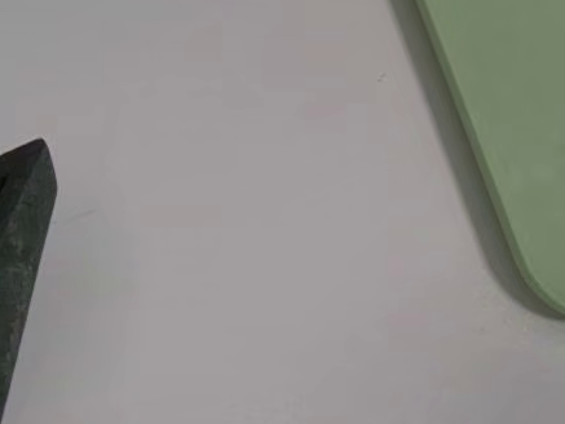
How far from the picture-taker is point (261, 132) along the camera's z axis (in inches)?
12.42

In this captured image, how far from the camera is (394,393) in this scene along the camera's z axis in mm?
296

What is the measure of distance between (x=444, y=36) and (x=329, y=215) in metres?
0.084

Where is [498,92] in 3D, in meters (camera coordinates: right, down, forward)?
(0.087, -0.048, 0.330)

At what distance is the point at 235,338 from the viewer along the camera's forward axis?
294 mm

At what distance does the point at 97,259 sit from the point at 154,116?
57 millimetres

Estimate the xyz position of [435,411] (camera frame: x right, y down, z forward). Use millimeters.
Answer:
(55, 71, 295)

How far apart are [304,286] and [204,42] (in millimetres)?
102

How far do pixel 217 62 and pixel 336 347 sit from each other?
4.59 inches

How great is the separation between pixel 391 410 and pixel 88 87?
0.161 m

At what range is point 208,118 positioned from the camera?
31.5cm

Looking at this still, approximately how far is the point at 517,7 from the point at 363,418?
0.587 ft

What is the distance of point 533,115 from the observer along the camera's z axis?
12.98 inches

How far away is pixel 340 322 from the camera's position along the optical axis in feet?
0.984

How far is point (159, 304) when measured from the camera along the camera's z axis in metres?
0.293

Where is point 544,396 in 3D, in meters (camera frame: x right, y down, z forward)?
(0.096, 0.067, 0.302)

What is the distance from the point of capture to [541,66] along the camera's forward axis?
1.103 feet

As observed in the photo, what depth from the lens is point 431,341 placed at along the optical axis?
0.992 ft
